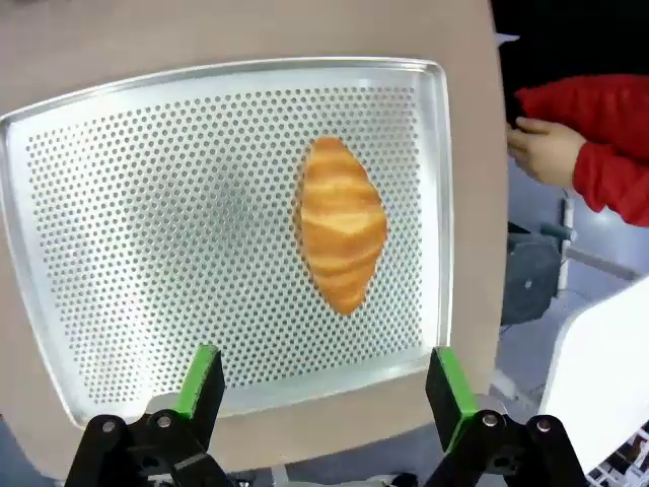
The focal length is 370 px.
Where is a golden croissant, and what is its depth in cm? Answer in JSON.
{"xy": [342, 224], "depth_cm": 26.7}
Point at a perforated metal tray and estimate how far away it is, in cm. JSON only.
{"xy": [153, 203], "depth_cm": 27.2}
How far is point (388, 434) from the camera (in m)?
0.401
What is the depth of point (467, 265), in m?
0.366
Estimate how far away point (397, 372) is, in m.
0.365
